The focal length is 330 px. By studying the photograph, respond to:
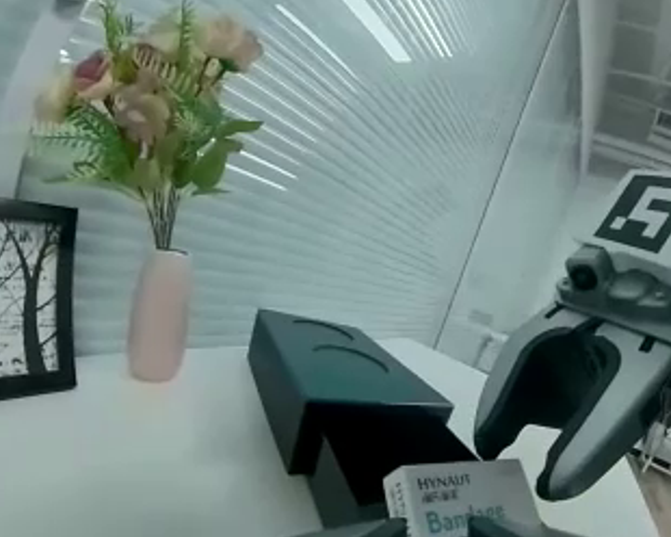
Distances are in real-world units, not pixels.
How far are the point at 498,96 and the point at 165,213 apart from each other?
0.964 meters

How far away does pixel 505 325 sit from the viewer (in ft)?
6.560

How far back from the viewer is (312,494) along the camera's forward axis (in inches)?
8.29

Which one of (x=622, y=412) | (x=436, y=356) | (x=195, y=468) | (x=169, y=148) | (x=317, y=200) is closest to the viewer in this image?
(x=622, y=412)

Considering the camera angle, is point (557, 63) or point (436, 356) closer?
point (436, 356)

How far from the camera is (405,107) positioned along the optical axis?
25.12 inches

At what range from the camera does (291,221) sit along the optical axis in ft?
1.785

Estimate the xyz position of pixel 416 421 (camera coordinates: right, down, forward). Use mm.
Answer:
(68, 136, 264)

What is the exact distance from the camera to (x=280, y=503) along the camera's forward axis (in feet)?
0.646

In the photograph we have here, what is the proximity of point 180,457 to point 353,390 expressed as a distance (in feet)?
0.477

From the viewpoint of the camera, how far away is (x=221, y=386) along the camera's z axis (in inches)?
13.85

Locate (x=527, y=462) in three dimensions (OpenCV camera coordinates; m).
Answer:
(0.238, 0.246, 0.317)

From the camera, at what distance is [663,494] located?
1.303 meters

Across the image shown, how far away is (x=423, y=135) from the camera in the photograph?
0.705 metres

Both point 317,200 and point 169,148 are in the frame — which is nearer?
point 169,148

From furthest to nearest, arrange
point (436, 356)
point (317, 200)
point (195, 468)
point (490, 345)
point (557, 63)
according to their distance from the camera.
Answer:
1. point (490, 345)
2. point (557, 63)
3. point (436, 356)
4. point (317, 200)
5. point (195, 468)

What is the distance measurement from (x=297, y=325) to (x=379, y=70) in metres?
0.451

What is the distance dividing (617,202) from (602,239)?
28 mm

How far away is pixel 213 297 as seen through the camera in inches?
18.78

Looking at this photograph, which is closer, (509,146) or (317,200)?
(317,200)

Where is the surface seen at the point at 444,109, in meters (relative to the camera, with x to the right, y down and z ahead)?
(0.228, -0.378, 0.727)

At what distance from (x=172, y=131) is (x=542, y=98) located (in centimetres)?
142.5

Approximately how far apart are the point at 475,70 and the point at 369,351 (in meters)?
0.768
